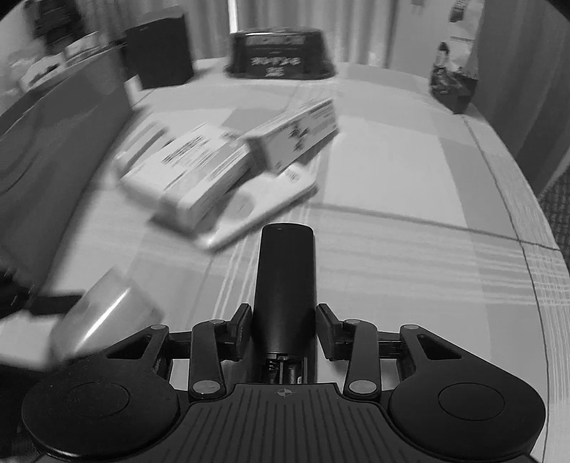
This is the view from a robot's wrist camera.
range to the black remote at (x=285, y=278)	14.6 cm
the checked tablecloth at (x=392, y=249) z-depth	20.0 cm
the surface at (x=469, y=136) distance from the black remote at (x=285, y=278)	38.6 cm
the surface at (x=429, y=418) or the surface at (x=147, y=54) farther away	the surface at (x=147, y=54)
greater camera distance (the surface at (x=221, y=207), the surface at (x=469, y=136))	the surface at (x=469, y=136)
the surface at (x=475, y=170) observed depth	26.6 cm
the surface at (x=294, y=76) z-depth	39.8 cm
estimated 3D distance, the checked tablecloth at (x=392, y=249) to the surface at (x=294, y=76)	36.5 cm
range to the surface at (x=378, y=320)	16.7 cm
